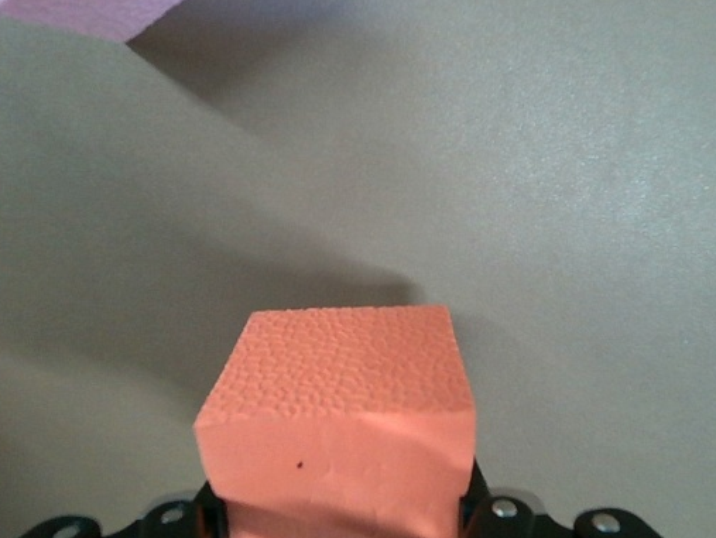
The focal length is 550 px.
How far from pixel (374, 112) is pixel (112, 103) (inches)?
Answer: 3.2 inches
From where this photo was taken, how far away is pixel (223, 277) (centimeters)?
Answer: 18.9 centimeters
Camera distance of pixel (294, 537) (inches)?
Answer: 4.9 inches
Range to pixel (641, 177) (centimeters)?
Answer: 17.1 centimeters
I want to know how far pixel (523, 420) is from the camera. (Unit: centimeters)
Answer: 20.0 centimeters
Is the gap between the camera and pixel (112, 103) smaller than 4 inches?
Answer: no
